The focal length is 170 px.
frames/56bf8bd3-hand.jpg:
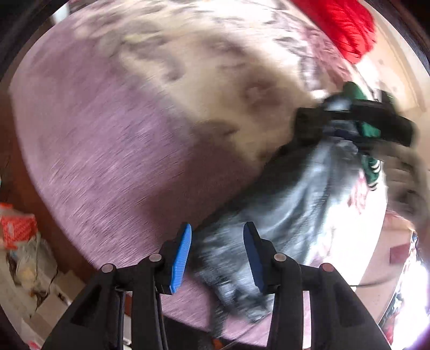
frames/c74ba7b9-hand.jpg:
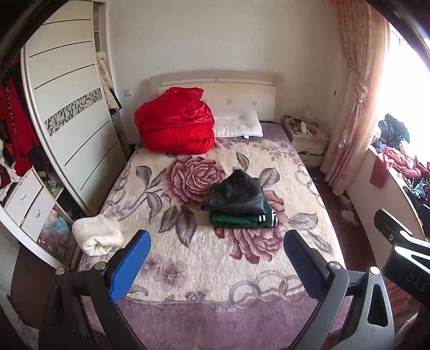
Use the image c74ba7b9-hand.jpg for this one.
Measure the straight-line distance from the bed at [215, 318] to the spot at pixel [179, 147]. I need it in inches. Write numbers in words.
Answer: forty inches
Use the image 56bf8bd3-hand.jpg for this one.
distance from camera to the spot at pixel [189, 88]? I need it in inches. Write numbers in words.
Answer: nine inches
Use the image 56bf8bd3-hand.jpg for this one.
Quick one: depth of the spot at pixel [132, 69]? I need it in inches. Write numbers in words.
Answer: seven inches
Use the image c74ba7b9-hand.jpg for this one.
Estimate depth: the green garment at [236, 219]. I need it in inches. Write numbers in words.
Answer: twenty-eight inches
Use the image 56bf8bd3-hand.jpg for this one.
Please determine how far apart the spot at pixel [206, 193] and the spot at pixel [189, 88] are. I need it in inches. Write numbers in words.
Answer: six inches
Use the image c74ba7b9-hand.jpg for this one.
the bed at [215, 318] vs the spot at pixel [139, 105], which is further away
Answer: the spot at pixel [139, 105]
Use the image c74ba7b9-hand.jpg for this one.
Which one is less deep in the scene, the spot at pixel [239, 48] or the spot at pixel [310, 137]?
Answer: the spot at pixel [239, 48]
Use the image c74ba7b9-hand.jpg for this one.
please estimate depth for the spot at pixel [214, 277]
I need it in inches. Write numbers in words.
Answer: twenty-two inches
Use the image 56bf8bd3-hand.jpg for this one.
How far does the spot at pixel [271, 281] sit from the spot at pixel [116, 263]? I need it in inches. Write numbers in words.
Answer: eight inches
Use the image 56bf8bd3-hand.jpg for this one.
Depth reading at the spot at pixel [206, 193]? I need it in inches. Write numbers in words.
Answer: nine inches
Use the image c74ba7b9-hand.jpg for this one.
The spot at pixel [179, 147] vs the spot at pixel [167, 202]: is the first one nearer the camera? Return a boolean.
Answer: false
